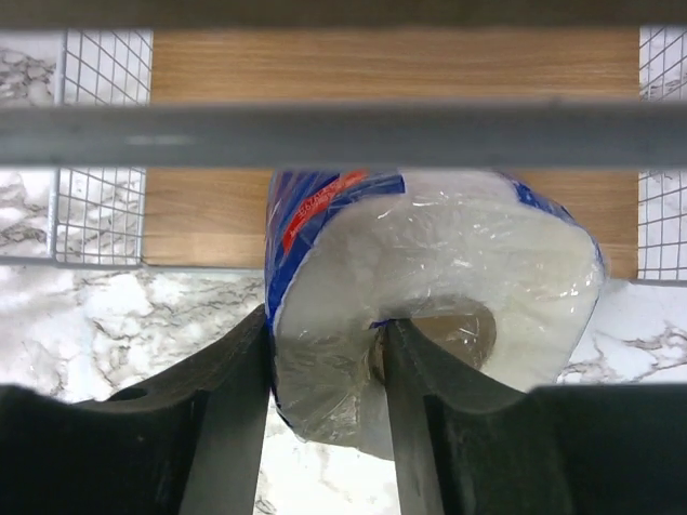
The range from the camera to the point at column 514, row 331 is 13 cm.
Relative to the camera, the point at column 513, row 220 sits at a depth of 10 cm.
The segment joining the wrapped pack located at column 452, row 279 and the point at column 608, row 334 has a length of 20 cm.
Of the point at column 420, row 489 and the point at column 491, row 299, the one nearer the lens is the point at column 420, row 489.
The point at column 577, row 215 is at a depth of 24 cm.
